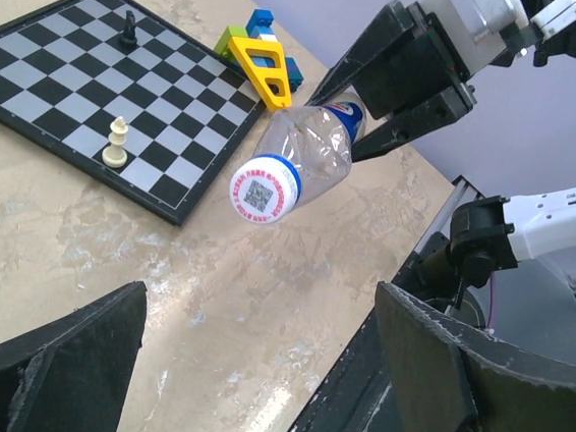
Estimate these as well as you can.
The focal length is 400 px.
what depth is the spot at 271,257 at
A) 486 millimeters
B) 1395 millimeters
C) 2362 millimeters
D) 823 millimeters
A) 486 millimeters
If I'm looking through this camera, how far away is the spot at 309,79?
A) 81 millimeters
B) 357 millimeters
C) 170 millimeters
D) 752 millimeters
D) 752 millimeters
For my depth test, please say which of the spot at 393,247 and the spot at 217,395 is the farther object.
A) the spot at 393,247
B) the spot at 217,395
A) the spot at 393,247
How much further from the camera does the spot at 36,25 appear to be than the spot at 108,204?
A) 136 millimeters
B) 70 millimeters
B) 70 millimeters
How far does the spot at 351,373 lie from the point of view of this shot?
A) 194 millimeters
B) 664 millimeters
C) 441 millimeters
D) 293 millimeters
C) 441 millimeters
What is the true 3D distance from the spot at 309,79 to the spot at 36,25?
A) 441 millimeters
B) 957 millimeters
C) 650 millimeters
A) 441 millimeters
